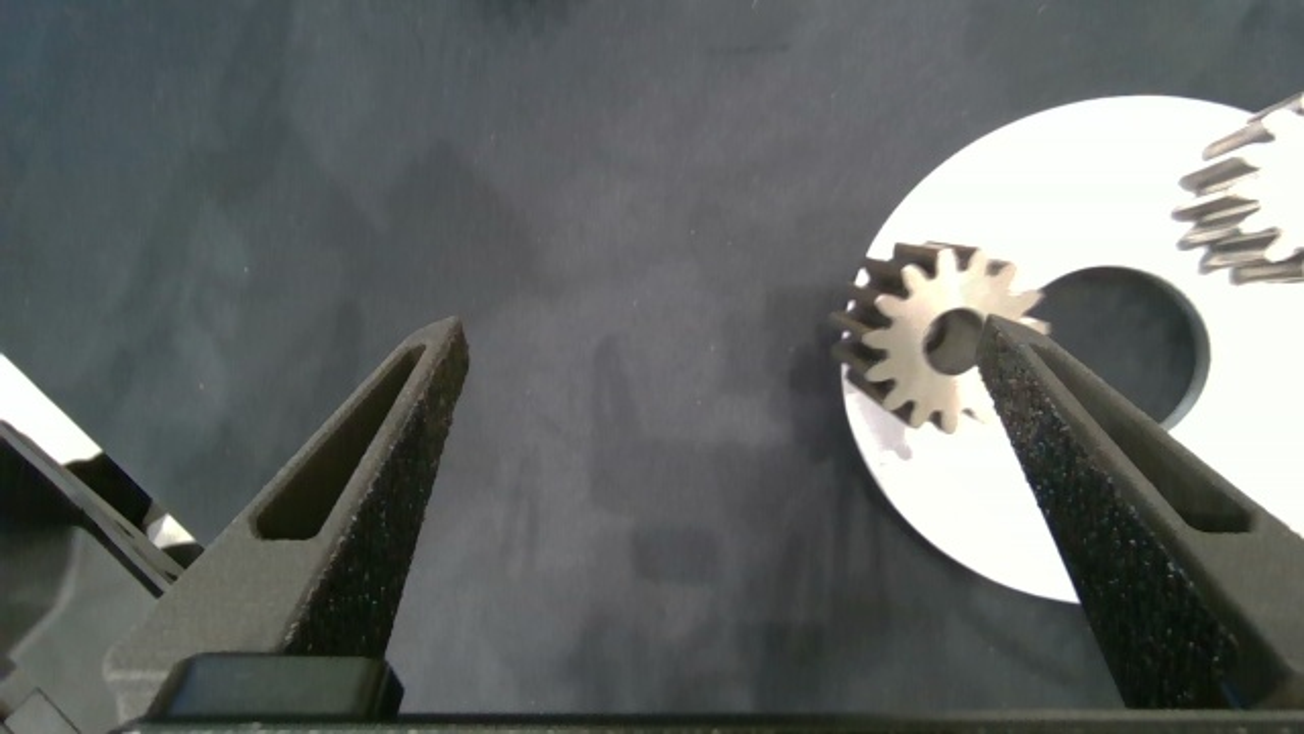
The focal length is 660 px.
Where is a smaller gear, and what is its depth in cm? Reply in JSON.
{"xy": [926, 294], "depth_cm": 15.5}
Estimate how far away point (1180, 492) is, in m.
0.085
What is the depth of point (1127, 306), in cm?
18.2
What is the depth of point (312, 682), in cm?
6.1
